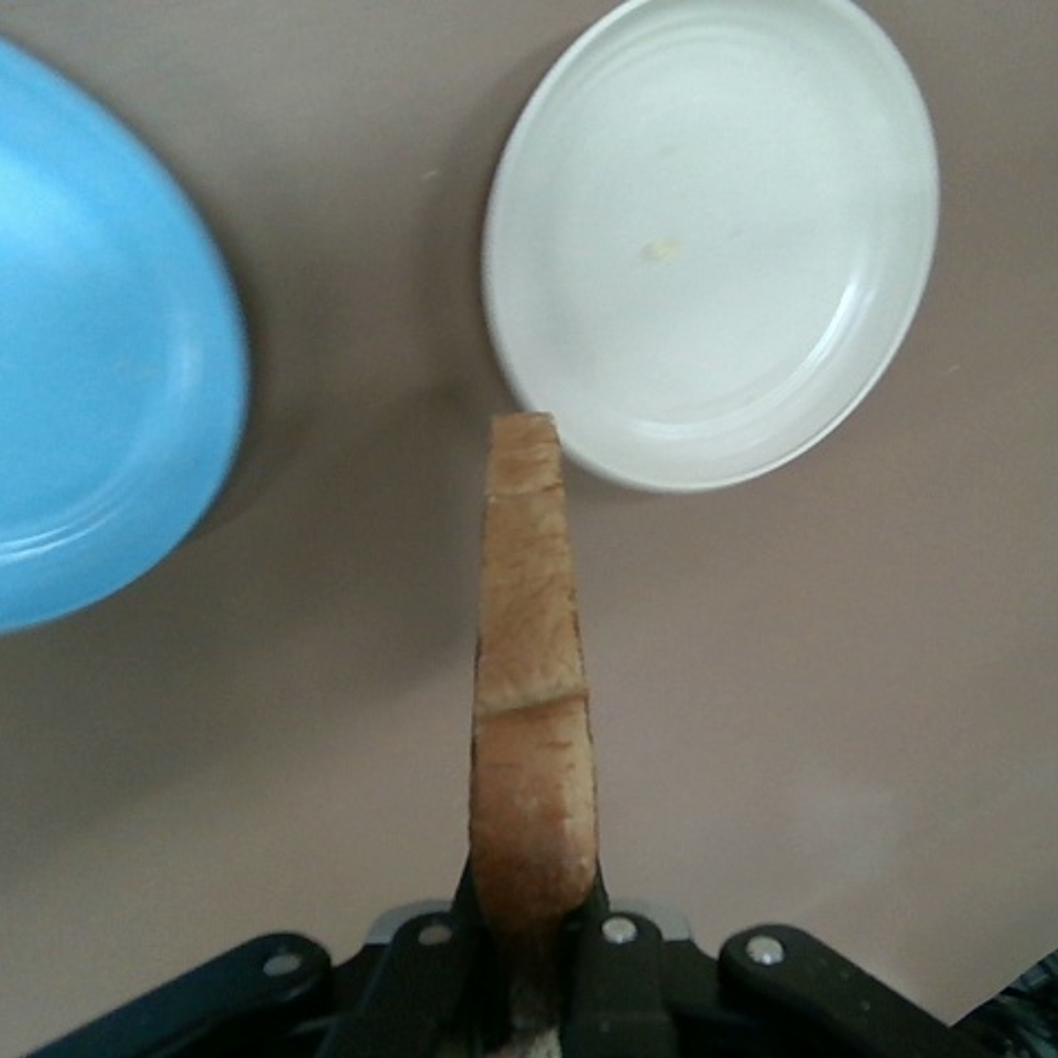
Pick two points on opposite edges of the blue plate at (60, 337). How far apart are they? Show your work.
Actual size ≈ 18.1 cm
Opposite edges: (61, 80), (61, 614)
Size in pixels = 614 − 80 = 534 px
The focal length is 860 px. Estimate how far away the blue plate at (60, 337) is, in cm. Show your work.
Distance from the camera = focal length × actual size / size in pixels = 860 × 18.1 / 534 = 29.1 cm
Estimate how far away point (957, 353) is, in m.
0.44
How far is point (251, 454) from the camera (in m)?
0.34
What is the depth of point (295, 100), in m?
0.29
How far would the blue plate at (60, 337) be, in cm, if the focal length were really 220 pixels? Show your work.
Distance from the camera = focal length × actual size / size in pixels = 220 × 18.1 / 534 = 7.5 cm
